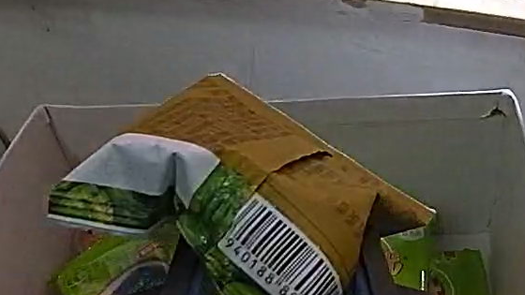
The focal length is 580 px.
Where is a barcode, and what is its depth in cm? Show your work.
Position in the image: (280, 258)
Endpoints: (265, 288), (309, 238)
Apparent size = √((309 − 265)² + (288 − 238)²) = 67 px
Physical size ≈ 1.2 cm
Distance from the camera = focal length × physical size / apparent size = 580 × 1.2 / 67 = 10.4 cm
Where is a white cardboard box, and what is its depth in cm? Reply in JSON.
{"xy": [452, 149], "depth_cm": 31.3}
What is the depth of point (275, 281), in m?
0.10
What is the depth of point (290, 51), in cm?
42.8
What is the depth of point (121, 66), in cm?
53.8
